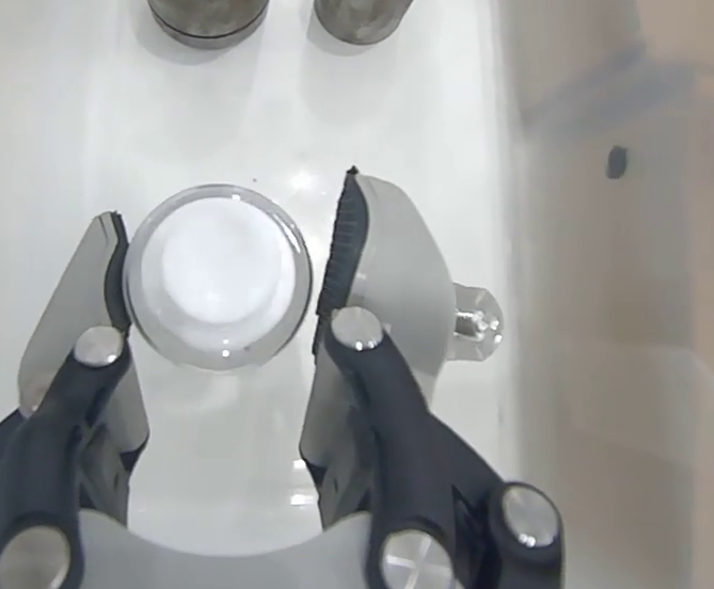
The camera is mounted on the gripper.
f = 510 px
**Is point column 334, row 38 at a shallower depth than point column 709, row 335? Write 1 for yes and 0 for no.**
0

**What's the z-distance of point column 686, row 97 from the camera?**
14 cm

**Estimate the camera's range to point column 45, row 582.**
5 cm

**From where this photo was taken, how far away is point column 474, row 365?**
22 cm

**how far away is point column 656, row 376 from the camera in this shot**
16 cm

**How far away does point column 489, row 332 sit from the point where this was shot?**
16 cm

